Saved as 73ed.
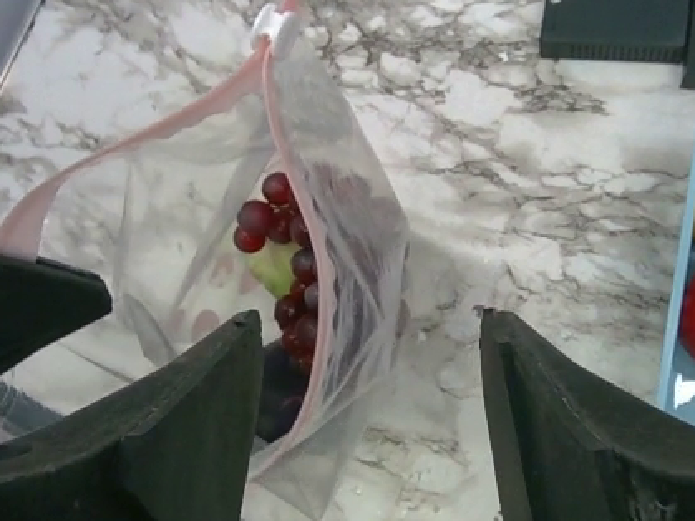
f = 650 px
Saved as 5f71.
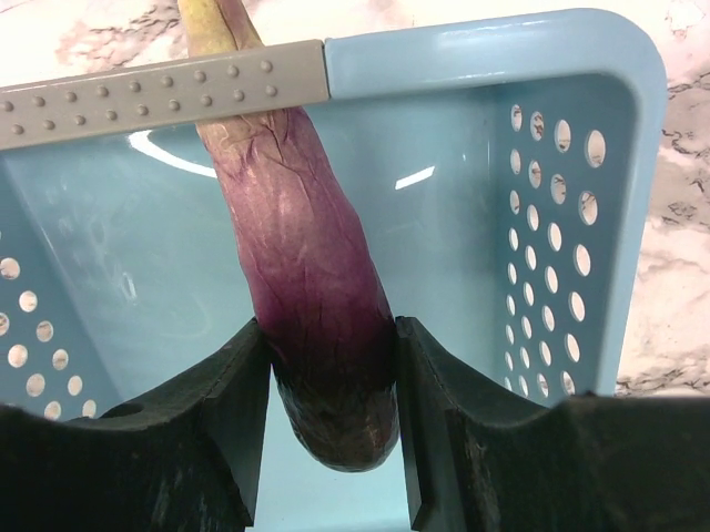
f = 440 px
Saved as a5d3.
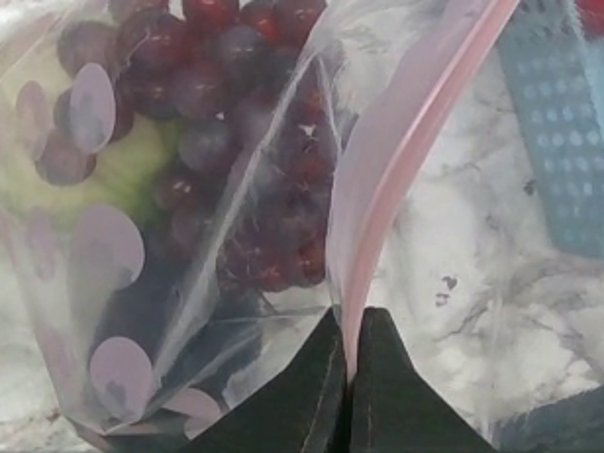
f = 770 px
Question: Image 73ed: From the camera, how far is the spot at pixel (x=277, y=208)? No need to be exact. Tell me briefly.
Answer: About 391 mm.

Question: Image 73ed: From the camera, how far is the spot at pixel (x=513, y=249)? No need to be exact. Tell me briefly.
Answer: Estimated at 462 mm.

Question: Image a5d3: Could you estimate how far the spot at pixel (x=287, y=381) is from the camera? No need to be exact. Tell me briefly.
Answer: Roughly 103 mm from the viewpoint.

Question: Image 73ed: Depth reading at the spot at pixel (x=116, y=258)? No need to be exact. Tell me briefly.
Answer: Approximately 573 mm.

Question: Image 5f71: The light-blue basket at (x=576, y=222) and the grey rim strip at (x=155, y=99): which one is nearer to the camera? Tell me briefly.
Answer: Should be the grey rim strip.

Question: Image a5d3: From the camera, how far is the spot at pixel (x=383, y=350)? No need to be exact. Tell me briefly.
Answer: Close to 115 mm.

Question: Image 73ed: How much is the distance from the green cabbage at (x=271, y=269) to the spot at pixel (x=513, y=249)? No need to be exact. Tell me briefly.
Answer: Somewhere around 173 mm.

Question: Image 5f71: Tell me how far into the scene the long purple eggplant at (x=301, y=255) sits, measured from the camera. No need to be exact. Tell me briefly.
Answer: Roughly 109 mm.

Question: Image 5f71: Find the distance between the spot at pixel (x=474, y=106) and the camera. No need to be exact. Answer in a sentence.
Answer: Its depth is about 190 mm.

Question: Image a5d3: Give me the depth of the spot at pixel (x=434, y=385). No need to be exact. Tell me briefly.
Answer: About 453 mm from the camera.

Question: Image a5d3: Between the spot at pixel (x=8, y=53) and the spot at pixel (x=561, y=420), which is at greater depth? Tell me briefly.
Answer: the spot at pixel (x=561, y=420)

